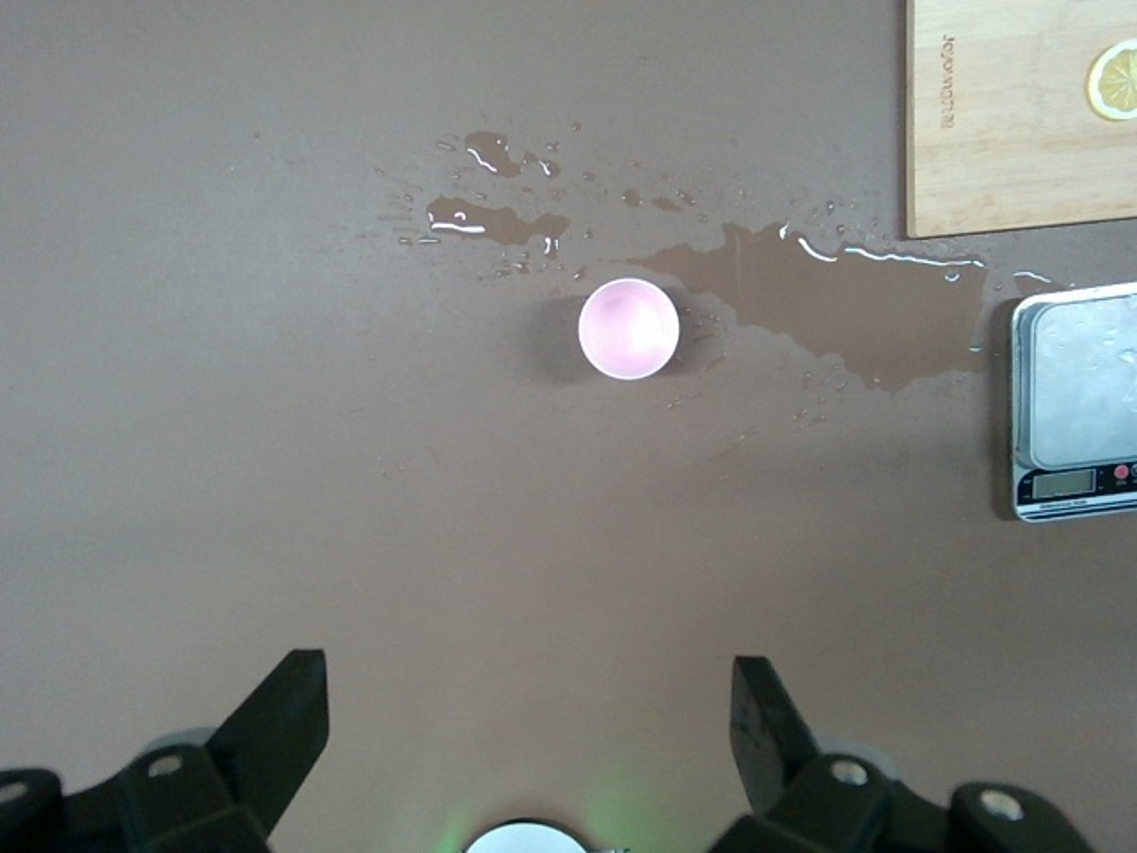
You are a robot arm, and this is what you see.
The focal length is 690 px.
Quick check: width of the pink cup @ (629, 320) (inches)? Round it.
3in
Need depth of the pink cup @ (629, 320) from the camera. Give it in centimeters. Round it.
56cm
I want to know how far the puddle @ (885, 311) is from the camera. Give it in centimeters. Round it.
60cm
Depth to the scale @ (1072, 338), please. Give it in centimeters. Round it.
57cm
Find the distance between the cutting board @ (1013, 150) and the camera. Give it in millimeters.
565mm
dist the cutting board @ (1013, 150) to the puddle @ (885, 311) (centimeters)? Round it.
16cm
